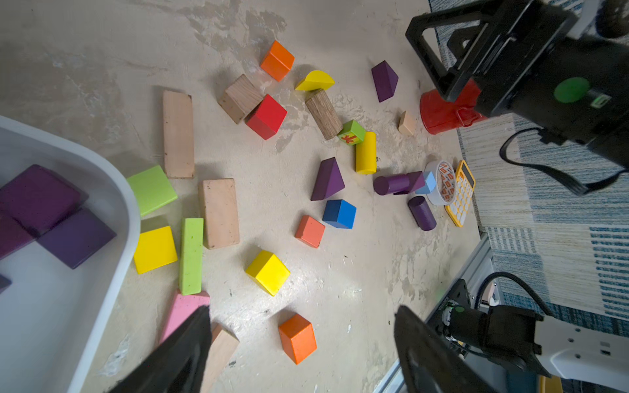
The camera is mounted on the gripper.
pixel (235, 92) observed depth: 216 mm.
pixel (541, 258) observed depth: 557 mm.
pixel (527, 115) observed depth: 171 mm.
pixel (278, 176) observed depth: 267 mm.
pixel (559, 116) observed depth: 156 mm.
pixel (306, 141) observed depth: 293 mm.
